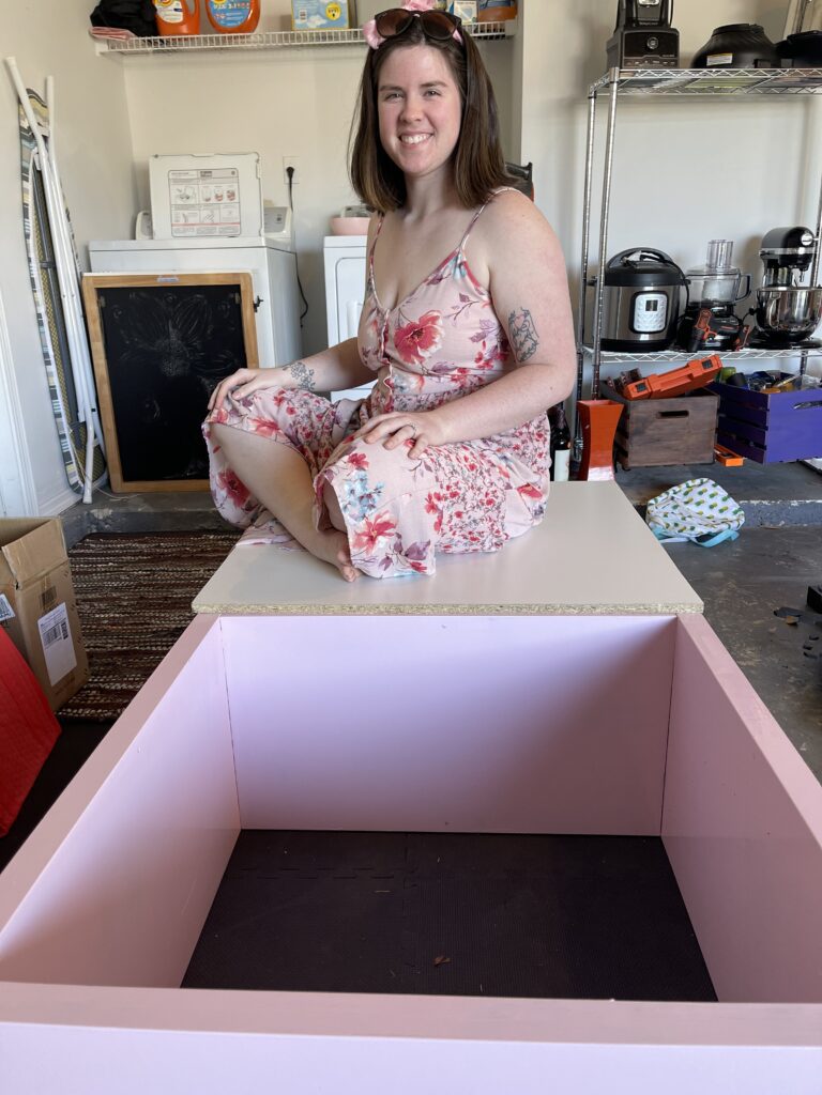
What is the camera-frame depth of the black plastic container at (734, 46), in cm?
285.7
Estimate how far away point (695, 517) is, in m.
2.730
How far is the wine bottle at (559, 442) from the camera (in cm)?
308.2
